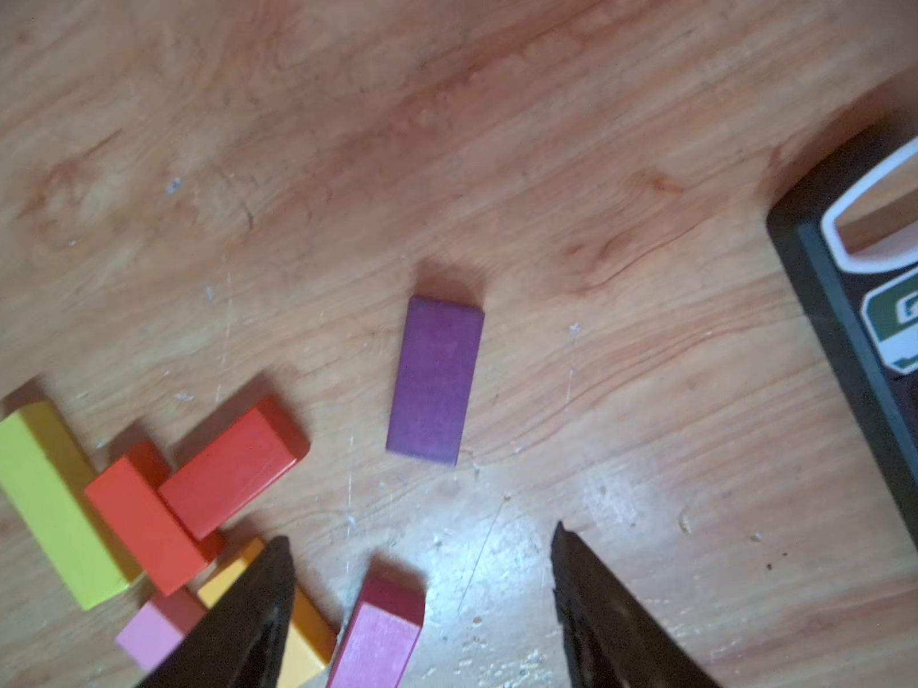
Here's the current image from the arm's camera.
<question>Would the purple block at (441, 342) go between two walls 0.6 inches apart? (yes/no)</question>
<answer>No</answer>
<question>From where this photo was taken, how far away is the long yellow block at (43, 471)? Use inches. No need to be exact.</question>
<answer>7</answer>
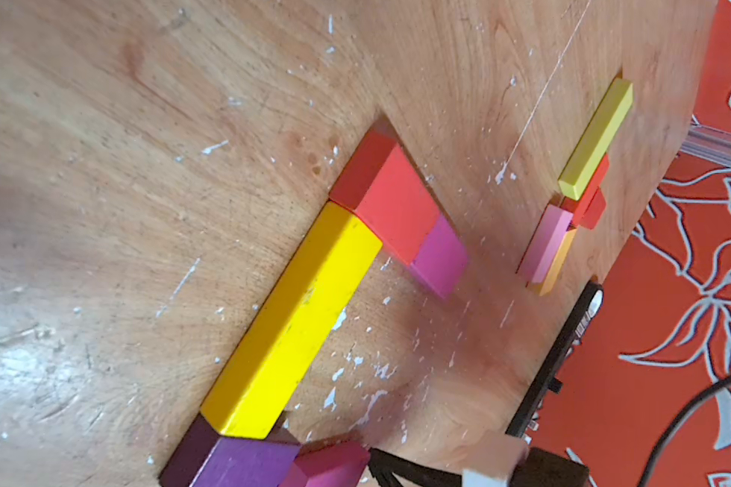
<question>Would the red block at (380, 190) go between two walls 2 inches apart? (yes/no)</question>
<answer>Yes</answer>
<question>From where this photo was taken, how far away is the purple block at (221, 470)? Use inches. No need to be exact.</question>
<answer>7</answer>
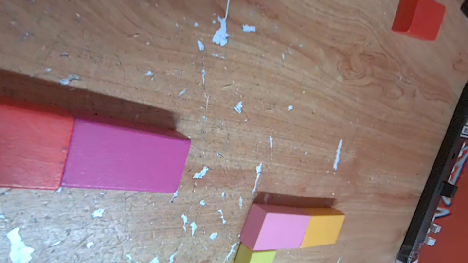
<question>Would the magenta block at (121, 155) go between two walls 2 inches apart? (yes/no)</question>
<answer>Yes</answer>
<question>From where this photo was taken, how far away is the magenta block at (121, 155)? Use inches. No need to be exact.</question>
<answer>6</answer>
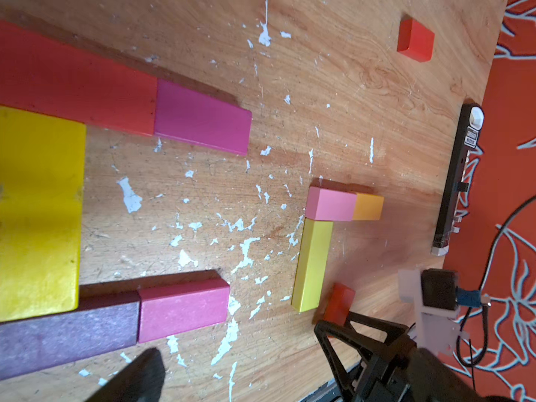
<question>From where this photo was taken, how far away is the purple block at (39, 343)? Use inches. No need to be exact.</question>
<answer>5</answer>
